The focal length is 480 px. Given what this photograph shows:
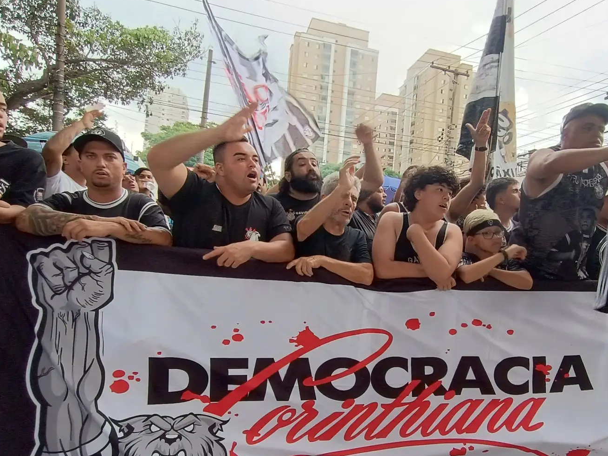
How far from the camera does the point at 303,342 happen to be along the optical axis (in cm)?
225

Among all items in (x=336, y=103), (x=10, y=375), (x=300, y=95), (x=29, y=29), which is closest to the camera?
(x=10, y=375)

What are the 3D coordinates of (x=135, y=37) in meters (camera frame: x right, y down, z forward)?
(-4.88, -5.57, 15.23)

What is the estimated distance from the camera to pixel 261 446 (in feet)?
7.02

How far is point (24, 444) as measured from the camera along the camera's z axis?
1.97m

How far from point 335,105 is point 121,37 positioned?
2448cm

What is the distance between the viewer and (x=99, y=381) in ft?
6.70

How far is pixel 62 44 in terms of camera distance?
12.9 m

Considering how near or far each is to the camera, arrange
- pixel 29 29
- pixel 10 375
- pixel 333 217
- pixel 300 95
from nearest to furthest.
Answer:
pixel 10 375 < pixel 333 217 < pixel 29 29 < pixel 300 95

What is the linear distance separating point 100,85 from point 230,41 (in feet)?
39.5

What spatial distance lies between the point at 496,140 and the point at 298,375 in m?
3.55

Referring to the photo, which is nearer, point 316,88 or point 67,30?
point 67,30

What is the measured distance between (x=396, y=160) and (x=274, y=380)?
43739mm

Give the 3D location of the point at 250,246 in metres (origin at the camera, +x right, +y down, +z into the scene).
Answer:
(-0.23, 0.09, 2.23)

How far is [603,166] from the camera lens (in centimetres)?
276

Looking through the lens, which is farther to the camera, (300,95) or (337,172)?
(300,95)

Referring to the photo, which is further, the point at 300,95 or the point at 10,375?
the point at 300,95

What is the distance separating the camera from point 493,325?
2481 mm

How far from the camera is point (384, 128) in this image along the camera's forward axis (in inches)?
1482

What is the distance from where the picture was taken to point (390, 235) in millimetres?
2496

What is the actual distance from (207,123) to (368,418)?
18663 mm

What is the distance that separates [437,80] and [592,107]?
114 ft

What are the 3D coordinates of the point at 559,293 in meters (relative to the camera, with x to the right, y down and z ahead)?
(1.50, 0.38, 2.63)
